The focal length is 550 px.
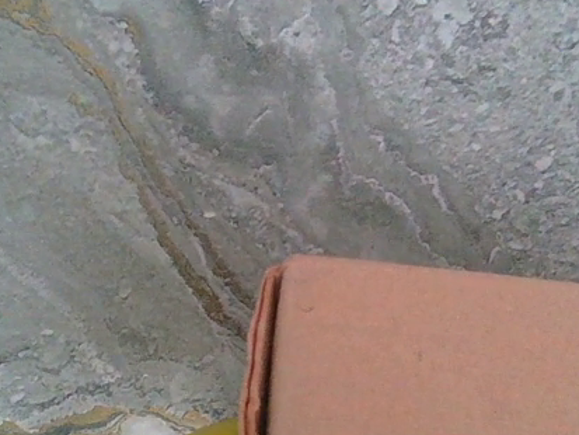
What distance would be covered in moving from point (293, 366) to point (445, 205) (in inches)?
2.58

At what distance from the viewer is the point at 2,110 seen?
9.6 cm

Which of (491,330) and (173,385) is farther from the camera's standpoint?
(173,385)

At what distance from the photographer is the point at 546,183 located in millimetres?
117

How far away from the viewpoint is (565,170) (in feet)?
0.385

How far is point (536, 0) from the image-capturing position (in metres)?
0.110

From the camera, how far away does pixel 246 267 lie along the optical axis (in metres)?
0.109

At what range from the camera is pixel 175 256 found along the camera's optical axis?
0.106 metres

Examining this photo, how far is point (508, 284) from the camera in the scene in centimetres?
7.0

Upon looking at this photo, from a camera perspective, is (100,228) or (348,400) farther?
(100,228)

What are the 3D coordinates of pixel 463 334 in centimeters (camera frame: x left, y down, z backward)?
(-2.0, 1.3, -6.3)

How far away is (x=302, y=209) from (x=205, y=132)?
2.4 cm

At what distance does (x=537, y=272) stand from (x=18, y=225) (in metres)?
0.106

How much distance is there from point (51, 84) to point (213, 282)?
4.7 cm

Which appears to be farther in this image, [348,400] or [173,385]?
[173,385]

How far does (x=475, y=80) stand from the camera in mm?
110

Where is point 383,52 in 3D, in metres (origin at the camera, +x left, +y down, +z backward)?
(-0.017, -0.031, -0.106)

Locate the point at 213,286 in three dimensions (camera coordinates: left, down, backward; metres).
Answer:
(0.015, 0.014, -0.109)

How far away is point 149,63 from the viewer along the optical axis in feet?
0.325

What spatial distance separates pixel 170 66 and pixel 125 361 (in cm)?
5.8

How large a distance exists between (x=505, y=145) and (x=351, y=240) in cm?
3.7
